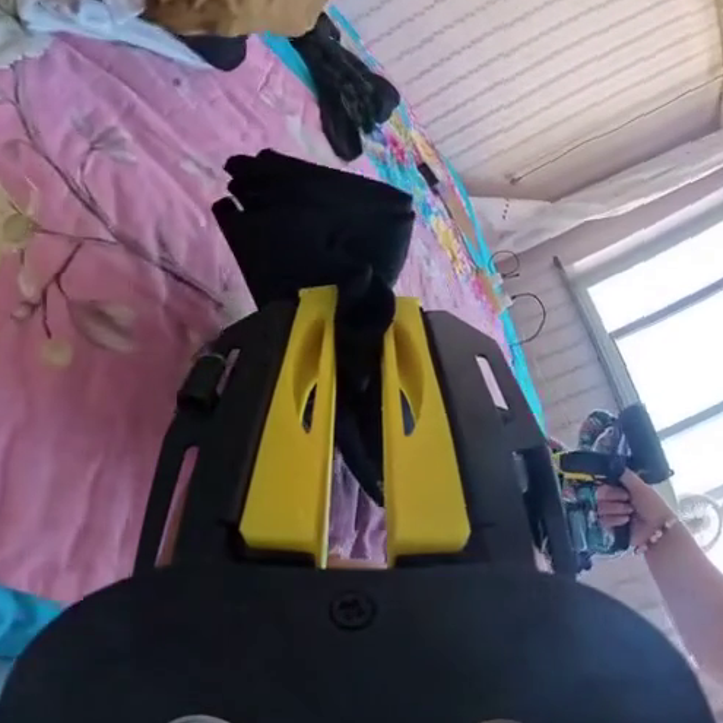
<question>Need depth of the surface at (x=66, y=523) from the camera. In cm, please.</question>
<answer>21.3 centimetres</answer>
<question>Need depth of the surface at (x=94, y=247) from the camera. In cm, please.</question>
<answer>27.3 centimetres</answer>
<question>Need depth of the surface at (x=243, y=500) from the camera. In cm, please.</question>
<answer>7.1 centimetres</answer>
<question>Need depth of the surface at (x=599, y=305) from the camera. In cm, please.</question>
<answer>242.3 centimetres</answer>
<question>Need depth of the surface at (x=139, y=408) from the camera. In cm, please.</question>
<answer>27.8 centimetres</answer>
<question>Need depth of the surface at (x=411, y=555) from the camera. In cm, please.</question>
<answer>6.7 centimetres</answer>
